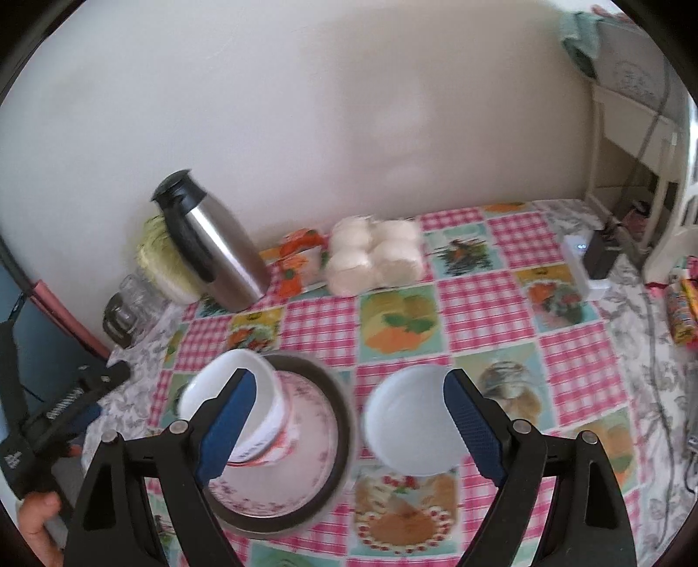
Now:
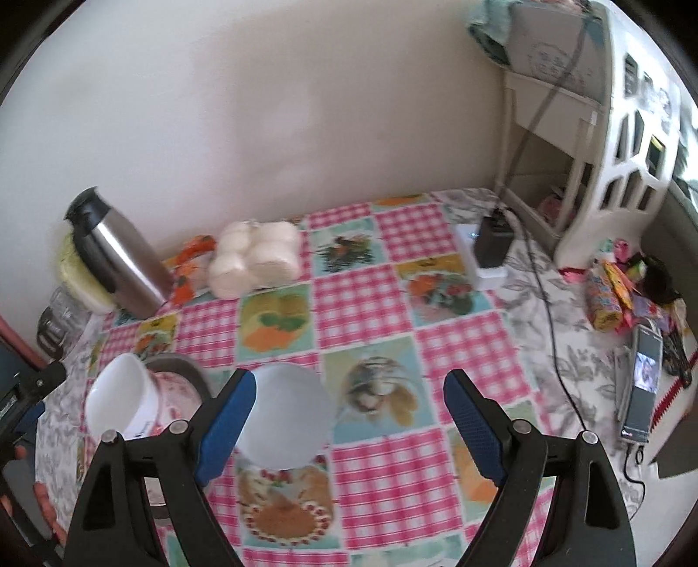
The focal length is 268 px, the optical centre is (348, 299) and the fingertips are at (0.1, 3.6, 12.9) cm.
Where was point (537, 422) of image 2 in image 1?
[631, 427]
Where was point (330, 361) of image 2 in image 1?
[461, 364]
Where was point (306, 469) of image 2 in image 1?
[436, 475]
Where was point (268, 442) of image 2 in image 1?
[403, 447]
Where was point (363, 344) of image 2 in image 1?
[492, 348]
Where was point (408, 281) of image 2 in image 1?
[527, 289]
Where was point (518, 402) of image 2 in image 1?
[619, 407]
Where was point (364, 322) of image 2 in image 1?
[491, 327]
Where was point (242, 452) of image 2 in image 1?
[379, 457]
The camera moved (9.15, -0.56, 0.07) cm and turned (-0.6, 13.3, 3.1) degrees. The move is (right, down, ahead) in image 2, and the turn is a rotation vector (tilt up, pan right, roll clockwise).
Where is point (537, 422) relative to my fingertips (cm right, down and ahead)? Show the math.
In image 1: (631, 427)
Lens distortion: too large to triangulate
Depth by eye ~ 22.7 cm
Right of the camera ~ 21.8 cm
Down from the camera ~ 14.3 cm
From the fingertips = (right, down, depth) - fingertips = (21.8, 14.3, 22.7) - (0.1, 3.6, 12.9) = (21.7, 10.7, 9.8) cm
Would the fingertips close on that exact spot? no
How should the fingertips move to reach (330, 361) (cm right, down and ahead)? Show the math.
In image 1: (461, 364)
Lens distortion: too large to triangulate
Depth by eye ~ 32.1 cm
Right of the camera ~ -2.2 cm
Down from the camera ~ 7.6 cm
From the fingertips = (right, down, depth) - fingertips = (-2.2, 7.6, 32.1) - (0.1, 3.6, 12.9) = (-2.3, 4.0, 19.2) cm
Would the fingertips close on that exact spot? no
